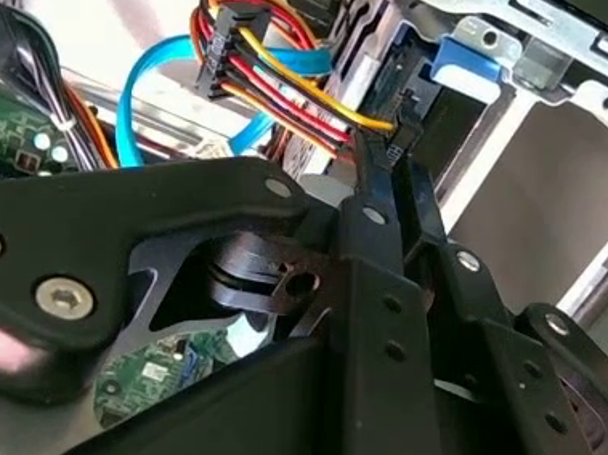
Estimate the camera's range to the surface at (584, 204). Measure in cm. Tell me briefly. Relative to the camera, the surface at (584, 204) sits at a depth of 20.9 cm.
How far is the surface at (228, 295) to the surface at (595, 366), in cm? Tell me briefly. The surface at (595, 366) lies at a distance from the surface at (228, 295) of about 6.5 cm.
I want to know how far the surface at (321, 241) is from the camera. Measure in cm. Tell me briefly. From the lens, the surface at (321, 241) is about 12.0 cm away.
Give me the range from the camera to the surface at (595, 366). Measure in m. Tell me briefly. Along the camera's viewing axis, the surface at (595, 366) is 0.106 m out.
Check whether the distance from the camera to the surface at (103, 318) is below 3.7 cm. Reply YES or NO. NO
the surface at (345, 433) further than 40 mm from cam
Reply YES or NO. YES
